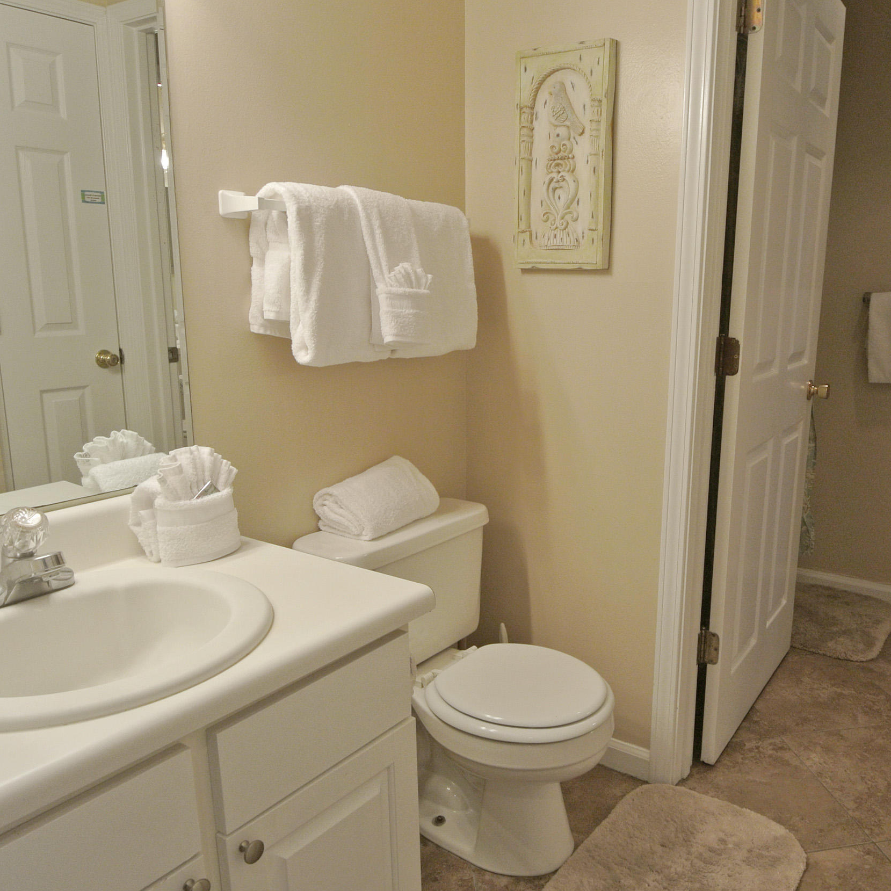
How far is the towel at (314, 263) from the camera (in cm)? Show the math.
Opposite edges: (318, 185), (318, 365)
Physical size ≈ 35.0 cm
Size in pixels = 365 - 185 = 180 px
Focal length ≈ 780 px
Depth = focal length * physical size / size in pixels = 780 * 35.0 / 180 = 151.7 cm
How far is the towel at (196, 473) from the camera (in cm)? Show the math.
Opposite edges: (157, 473), (236, 473)
Physical size ≈ 13.0 cm
Size in pixels = 236 - 157 = 79 px
Depth = focal length * physical size / size in pixels = 780 * 13.0 / 79 = 128.4 cm
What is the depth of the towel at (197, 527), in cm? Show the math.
Opposite edges: (156, 532), (238, 524)
Physical size ≈ 13.4 cm
Size in pixels = sqrt((238 - 156)^2 + (532 - 524)^2) = 82 px
Depth = focal length * physical size / size in pixels = 780 * 13.4 / 82 = 127.5 cm
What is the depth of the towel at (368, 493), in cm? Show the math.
Opposite edges: (319, 527), (427, 478)
Physical size ≈ 27.4 cm
Size in pixels = sqrt((427 - 319)^2 + (527 - 478)^2) = 119 px
Depth = focal length * physical size / size in pixels = 780 * 27.4 / 119 = 179.6 cm
